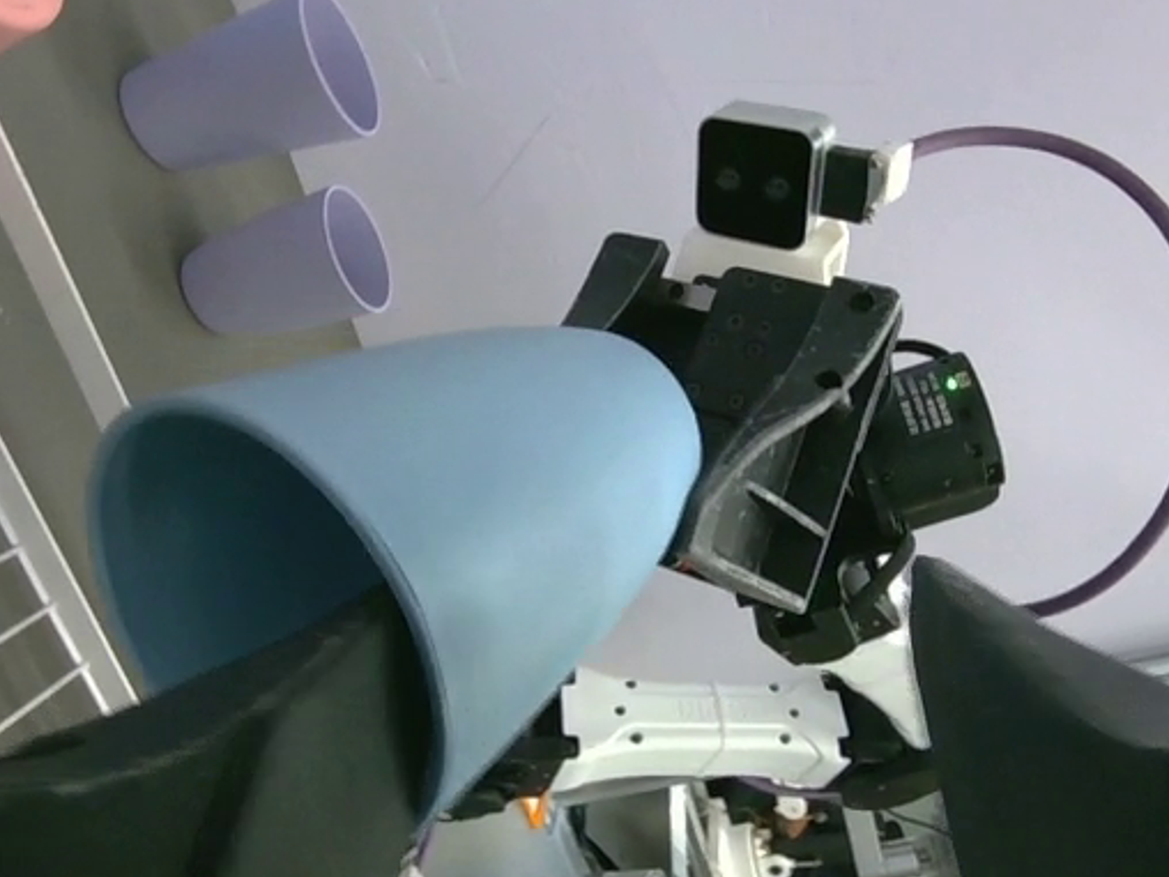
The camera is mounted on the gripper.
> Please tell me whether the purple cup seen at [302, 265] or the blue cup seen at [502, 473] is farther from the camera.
The purple cup
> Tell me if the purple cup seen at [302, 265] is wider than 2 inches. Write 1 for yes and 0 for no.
1
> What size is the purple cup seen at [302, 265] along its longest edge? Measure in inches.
4.8 inches
